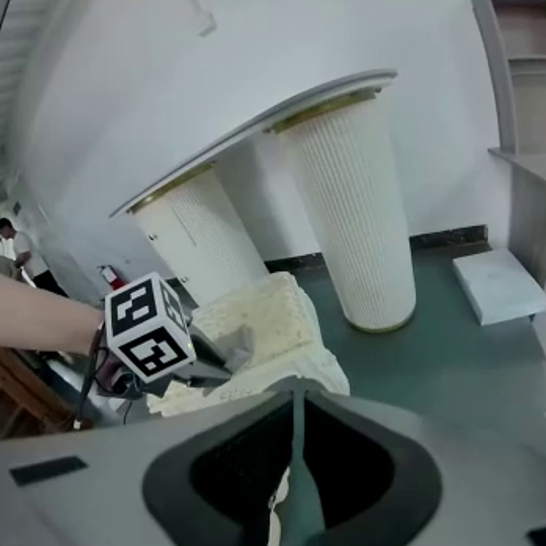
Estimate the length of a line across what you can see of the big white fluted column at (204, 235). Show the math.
Real span ≈ 36.0 cm
Endpoints: (163, 258), (237, 218)
Span in the image = √((237 − 163)² + (258 − 218)²) = 84 px
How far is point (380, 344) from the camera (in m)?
0.78
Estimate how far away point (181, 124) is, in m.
1.08
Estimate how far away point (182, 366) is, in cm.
25.1
